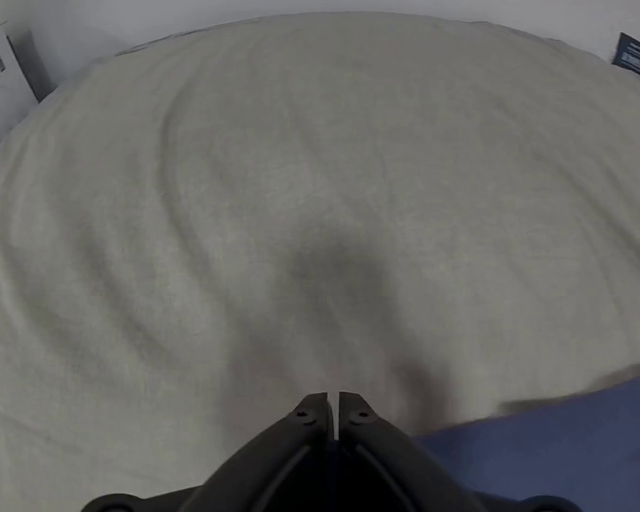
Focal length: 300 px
Not the pixel distance, the real one: how far is pixel (555, 127) from pixel (395, 170), in mm? A rough figure will do.
Answer:
194
Could you figure out which of pixel (545, 89) and pixel (395, 170) is farther away?
Answer:
pixel (545, 89)
What depth would a depth sensor at the camera report for pixel (555, 127), in mm? A rough figure will do.
Answer:
218
Quick check: how far is pixel (470, 218) from pixel (545, 89), in mm? A rough figure will do.
Answer:
294
Find the real distance, not the image one, between pixel (120, 310) and pixel (282, 203). Report lengths in mm. A rough figure will do.
Answer:
112
